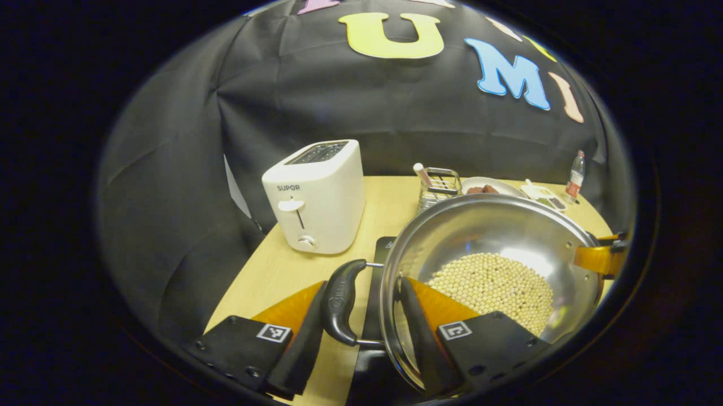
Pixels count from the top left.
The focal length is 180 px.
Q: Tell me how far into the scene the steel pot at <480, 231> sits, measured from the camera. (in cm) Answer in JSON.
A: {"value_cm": 13.7}
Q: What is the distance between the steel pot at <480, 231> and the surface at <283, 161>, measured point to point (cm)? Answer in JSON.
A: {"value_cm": 18.6}
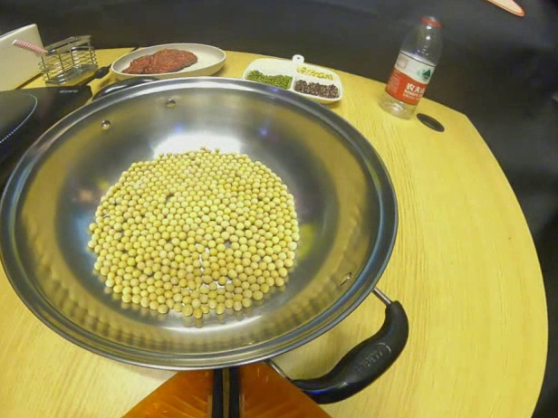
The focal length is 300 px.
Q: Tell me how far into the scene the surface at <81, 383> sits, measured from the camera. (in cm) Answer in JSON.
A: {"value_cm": 12.2}
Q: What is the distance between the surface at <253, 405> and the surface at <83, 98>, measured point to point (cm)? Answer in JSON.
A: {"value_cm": 40.3}
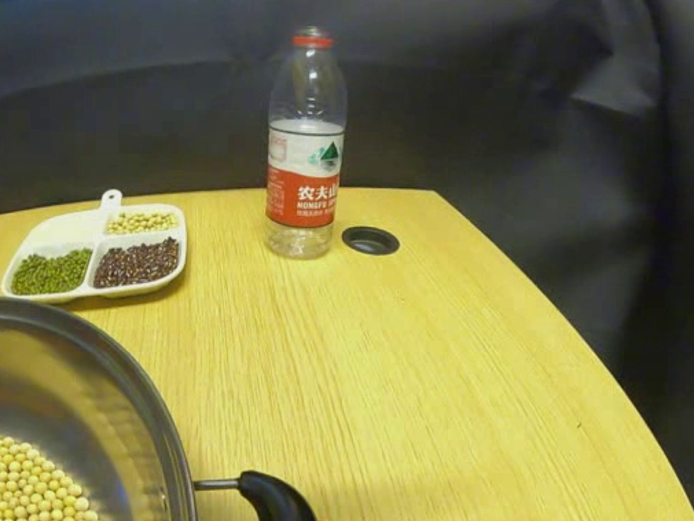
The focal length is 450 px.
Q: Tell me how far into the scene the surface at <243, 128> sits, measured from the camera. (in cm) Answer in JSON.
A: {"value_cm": 46.9}
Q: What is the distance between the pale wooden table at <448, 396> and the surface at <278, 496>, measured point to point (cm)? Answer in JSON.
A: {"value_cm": 16.0}
